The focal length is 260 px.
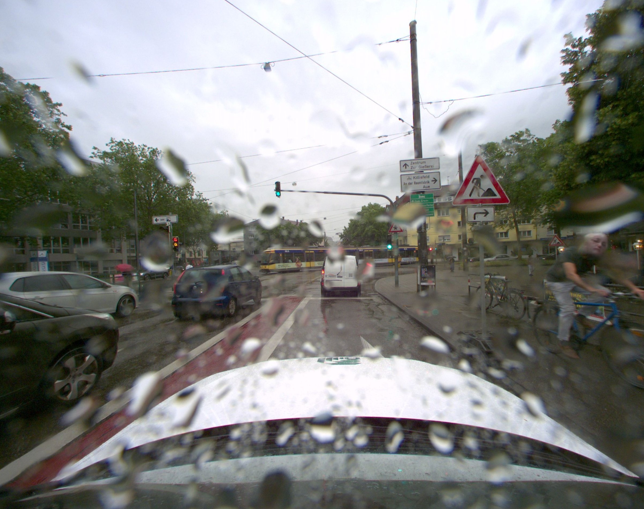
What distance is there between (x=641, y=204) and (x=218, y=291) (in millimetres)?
20495

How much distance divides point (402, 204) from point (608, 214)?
1266 centimetres

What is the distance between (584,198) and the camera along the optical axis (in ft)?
56.3

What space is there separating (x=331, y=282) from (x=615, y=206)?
1612cm

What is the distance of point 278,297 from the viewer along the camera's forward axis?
10.9m

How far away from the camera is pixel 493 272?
701 centimetres

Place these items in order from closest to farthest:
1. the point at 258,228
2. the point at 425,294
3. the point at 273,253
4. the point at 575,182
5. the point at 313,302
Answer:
1. the point at 313,302
2. the point at 425,294
3. the point at 575,182
4. the point at 273,253
5. the point at 258,228

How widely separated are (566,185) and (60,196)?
5089cm

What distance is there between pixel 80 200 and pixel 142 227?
1032 cm

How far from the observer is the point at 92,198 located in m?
35.9

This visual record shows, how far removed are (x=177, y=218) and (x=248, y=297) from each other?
942cm

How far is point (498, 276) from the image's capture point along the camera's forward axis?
22.5ft

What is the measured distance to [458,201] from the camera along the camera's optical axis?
3739 mm

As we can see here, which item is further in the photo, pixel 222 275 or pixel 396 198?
pixel 396 198

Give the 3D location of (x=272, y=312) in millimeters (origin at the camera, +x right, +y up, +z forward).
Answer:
(-1429, -1693, 7709)

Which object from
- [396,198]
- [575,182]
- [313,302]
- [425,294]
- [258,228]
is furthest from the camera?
[258,228]

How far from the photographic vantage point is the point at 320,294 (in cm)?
1077

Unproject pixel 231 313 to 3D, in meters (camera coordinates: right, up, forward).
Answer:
(-2.43, -1.58, 7.13)

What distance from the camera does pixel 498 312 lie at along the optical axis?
258 inches

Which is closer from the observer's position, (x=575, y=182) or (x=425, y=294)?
(x=425, y=294)

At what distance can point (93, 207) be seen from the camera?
37650 millimetres

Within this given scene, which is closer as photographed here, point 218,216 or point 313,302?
point 313,302

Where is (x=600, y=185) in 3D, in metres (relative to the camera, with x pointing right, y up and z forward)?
(16.20, 3.98, 14.36)
